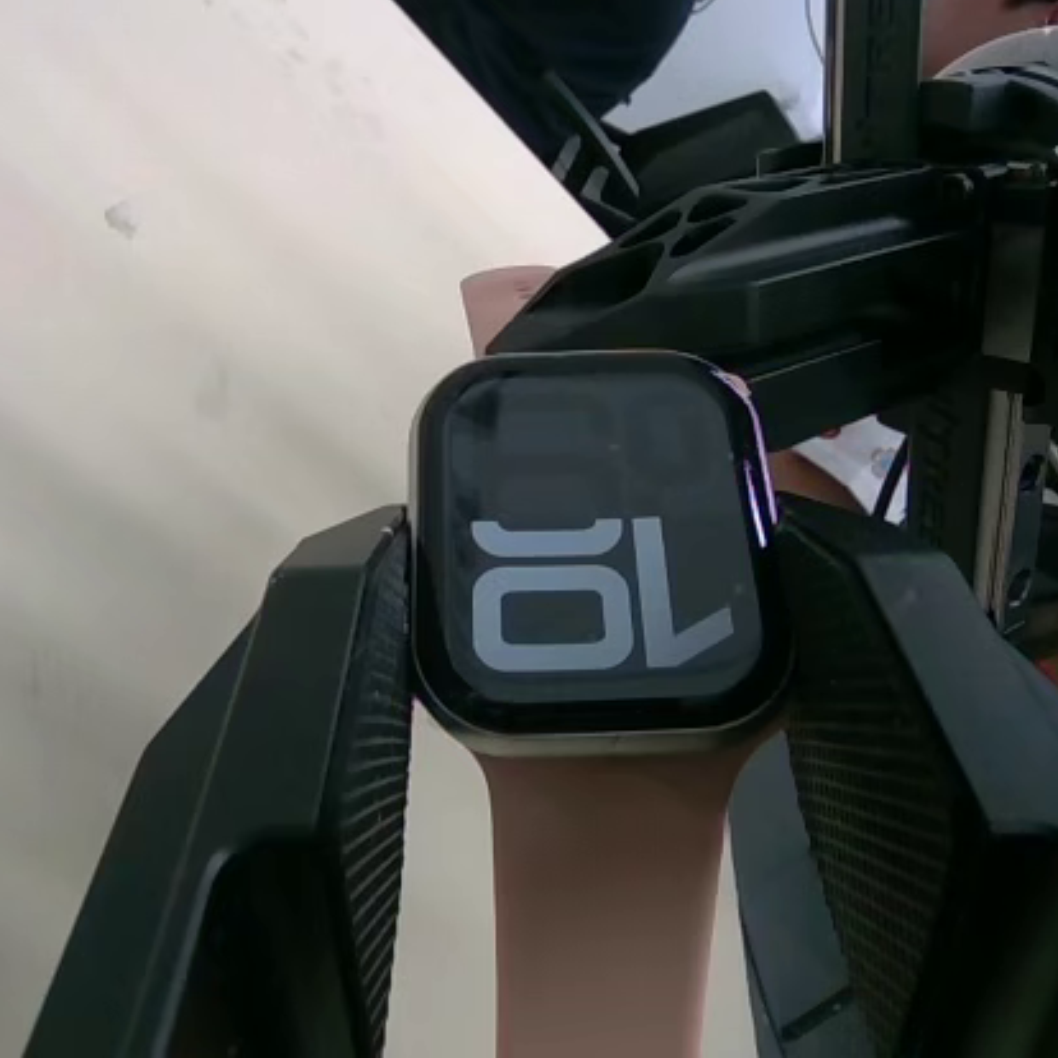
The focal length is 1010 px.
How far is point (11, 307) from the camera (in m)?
0.22
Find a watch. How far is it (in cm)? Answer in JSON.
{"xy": [596, 578], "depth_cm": 8.9}
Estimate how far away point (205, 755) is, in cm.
6.3
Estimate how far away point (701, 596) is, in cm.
8.8
